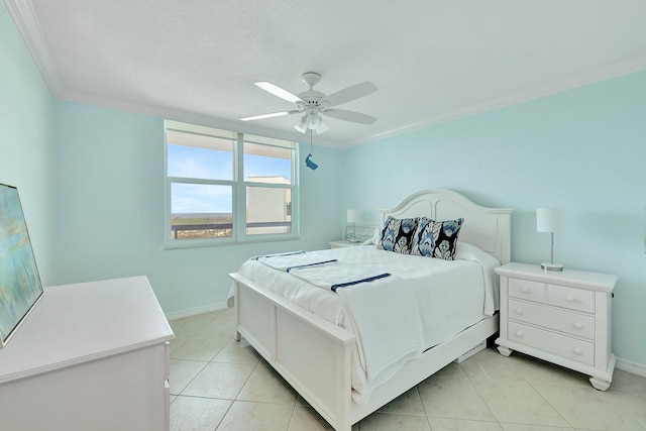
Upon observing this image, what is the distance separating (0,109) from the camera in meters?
1.46

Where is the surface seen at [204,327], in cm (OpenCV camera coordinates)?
(-131, 124, 304)

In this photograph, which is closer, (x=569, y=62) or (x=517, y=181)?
(x=569, y=62)

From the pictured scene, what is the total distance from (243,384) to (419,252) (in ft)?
6.54

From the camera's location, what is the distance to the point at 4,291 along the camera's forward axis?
1.08 m

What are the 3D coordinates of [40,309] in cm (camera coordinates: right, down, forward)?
(-134, 44, 131)

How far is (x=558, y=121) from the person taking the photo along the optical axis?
254 cm

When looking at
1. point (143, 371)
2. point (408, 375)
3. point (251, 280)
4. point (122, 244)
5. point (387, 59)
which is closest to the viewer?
point (143, 371)

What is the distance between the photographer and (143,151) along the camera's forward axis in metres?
3.12

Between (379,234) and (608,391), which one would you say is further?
(379,234)

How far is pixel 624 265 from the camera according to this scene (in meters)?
2.23

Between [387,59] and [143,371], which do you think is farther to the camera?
[387,59]

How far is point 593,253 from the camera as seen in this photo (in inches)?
93.2

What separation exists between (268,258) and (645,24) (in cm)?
320

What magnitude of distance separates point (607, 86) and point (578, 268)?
1557 mm

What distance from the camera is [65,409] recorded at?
90 centimetres

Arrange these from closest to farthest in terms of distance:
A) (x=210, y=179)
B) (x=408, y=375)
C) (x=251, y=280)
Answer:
(x=408, y=375), (x=251, y=280), (x=210, y=179)

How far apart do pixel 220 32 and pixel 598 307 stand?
3.22 metres

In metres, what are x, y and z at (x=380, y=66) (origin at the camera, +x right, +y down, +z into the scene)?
(0.46, -1.21, 2.23)

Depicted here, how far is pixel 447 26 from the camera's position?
1764 millimetres

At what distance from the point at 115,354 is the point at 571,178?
3.41 metres

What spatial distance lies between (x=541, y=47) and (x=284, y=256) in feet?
8.81

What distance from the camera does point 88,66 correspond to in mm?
2240
